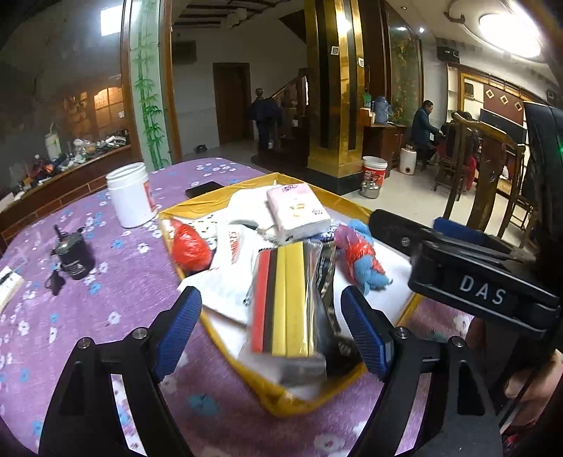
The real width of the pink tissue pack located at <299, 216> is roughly 2.3 inches.
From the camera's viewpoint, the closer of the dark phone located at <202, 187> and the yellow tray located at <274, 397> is the yellow tray.
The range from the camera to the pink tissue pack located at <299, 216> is 9.3 inches.
